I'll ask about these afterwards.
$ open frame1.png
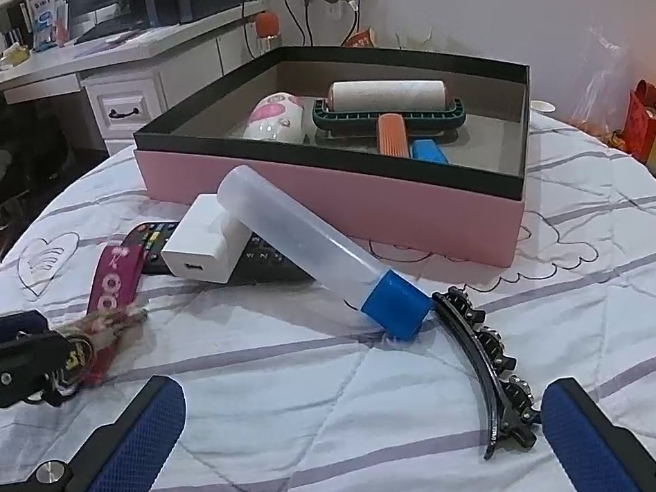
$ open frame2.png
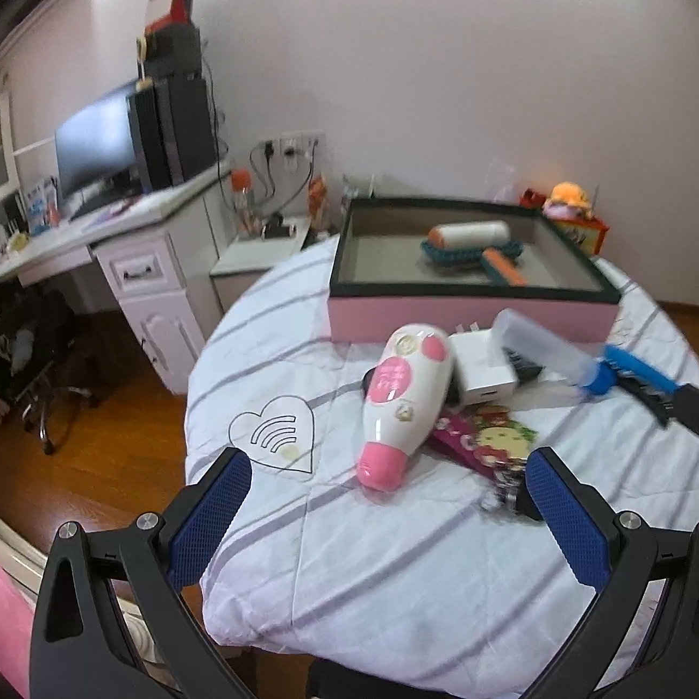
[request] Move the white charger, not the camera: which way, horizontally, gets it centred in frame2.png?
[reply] left
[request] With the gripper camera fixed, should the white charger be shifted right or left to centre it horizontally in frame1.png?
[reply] right
